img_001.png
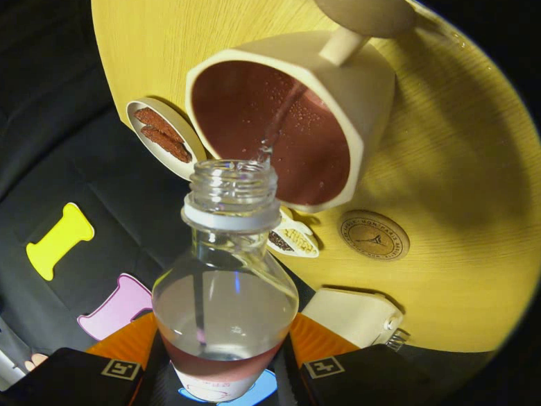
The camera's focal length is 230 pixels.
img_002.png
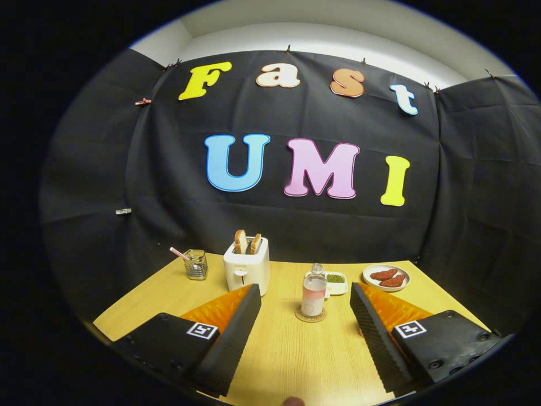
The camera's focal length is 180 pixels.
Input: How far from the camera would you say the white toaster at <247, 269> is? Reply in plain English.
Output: Judging by eye, the white toaster at <247, 269> is 489 millimeters from the camera.
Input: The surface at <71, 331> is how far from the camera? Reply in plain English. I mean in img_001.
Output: Measured from the camera, the surface at <71, 331> is 398 millimeters away.
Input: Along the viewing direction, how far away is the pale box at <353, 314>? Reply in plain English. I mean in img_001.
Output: The picture puts the pale box at <353, 314> at a depth of 320 millimeters.
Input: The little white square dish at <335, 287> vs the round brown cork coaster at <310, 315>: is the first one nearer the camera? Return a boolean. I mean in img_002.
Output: false
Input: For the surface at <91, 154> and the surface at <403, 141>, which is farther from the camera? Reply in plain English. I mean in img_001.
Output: Measured from the camera, the farther of the surface at <91, 154> and the surface at <403, 141> is the surface at <91, 154>.
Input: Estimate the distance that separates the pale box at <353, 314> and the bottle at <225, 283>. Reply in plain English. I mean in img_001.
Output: Between the pale box at <353, 314> and the bottle at <225, 283>, the distance is 339 millimeters.
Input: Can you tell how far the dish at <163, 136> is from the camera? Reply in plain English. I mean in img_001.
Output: The dish at <163, 136> sits 371 millimeters from the camera.
